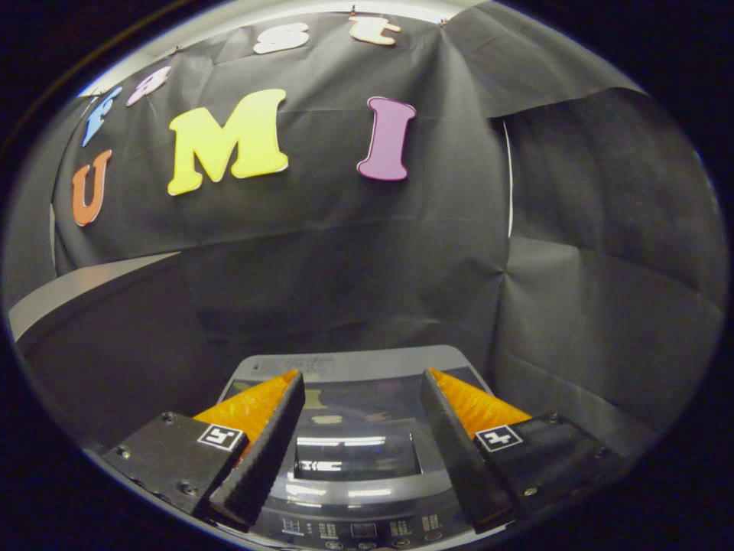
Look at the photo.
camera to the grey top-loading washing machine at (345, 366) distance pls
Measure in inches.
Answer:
12.9
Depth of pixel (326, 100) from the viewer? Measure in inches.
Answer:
19.3
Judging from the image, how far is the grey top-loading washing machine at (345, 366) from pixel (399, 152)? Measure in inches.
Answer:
24.2
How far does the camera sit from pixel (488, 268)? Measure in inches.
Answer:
24.8
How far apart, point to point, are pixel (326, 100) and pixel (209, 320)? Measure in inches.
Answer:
32.5
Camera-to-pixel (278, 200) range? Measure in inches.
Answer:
23.0
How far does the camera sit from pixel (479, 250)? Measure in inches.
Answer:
24.9
